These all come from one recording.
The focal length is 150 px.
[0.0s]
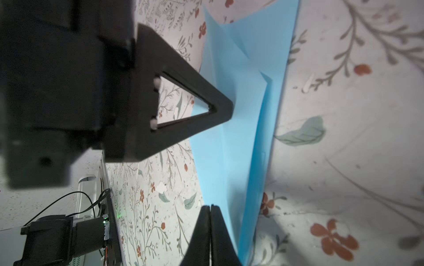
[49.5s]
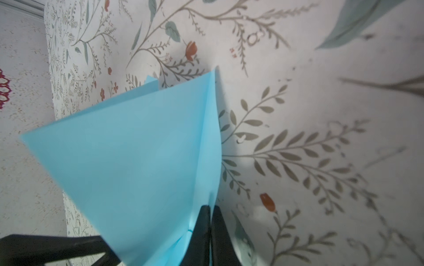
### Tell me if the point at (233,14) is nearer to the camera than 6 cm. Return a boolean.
False

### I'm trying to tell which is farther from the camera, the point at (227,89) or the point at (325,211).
The point at (227,89) is more distant.

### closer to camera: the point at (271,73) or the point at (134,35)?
The point at (271,73) is in front.

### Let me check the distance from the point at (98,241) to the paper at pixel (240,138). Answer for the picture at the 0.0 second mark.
The distance is about 39.6 cm.

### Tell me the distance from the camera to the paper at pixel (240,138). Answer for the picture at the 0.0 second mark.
Roughly 11.4 cm.

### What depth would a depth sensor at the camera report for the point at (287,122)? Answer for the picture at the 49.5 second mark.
Maybe 7.1 cm.

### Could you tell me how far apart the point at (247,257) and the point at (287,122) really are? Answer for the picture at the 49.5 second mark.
7.9 cm or so.

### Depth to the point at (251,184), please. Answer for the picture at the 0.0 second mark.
Looks like 10.4 cm.

